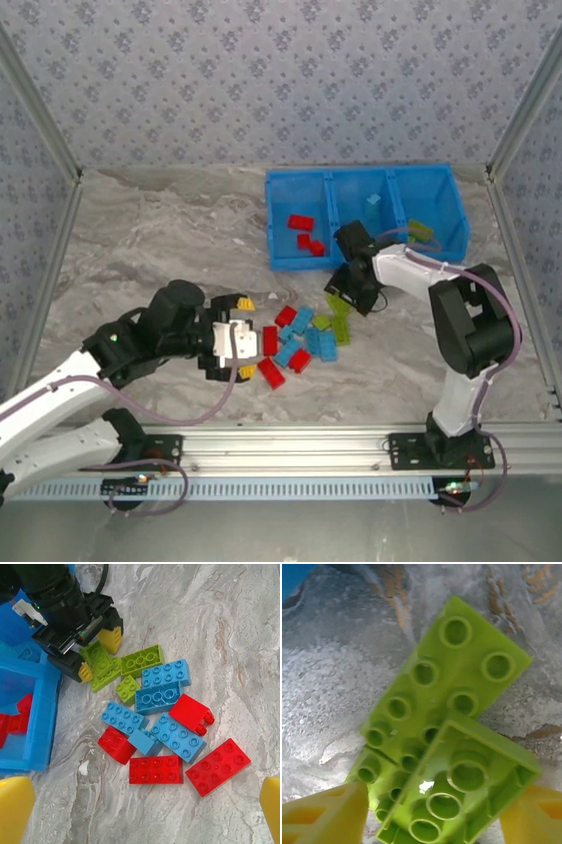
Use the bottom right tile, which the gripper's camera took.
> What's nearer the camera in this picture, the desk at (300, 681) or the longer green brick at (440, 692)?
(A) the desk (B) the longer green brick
(B)
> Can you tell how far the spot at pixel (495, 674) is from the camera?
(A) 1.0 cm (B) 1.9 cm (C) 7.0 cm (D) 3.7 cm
(C)
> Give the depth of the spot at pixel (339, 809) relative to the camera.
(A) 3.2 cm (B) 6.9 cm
(B)
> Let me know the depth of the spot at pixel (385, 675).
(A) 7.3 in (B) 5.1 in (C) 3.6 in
(C)
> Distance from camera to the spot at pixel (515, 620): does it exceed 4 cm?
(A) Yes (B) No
(A)
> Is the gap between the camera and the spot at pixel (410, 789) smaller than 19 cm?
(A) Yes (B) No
(A)
